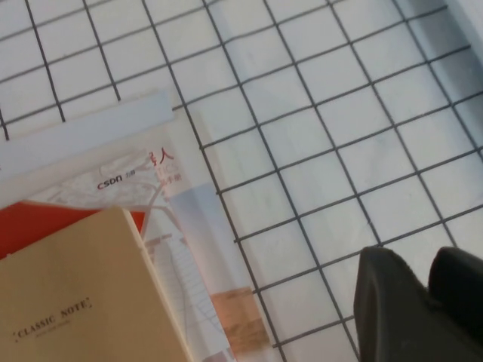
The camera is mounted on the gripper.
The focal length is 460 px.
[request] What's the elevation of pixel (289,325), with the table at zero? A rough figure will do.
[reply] Roughly 0 inches
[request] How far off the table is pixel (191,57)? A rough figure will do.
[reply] Roughly 0 inches
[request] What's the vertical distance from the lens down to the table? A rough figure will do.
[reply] Roughly 13 inches
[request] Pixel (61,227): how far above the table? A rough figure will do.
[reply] Roughly 1 inch
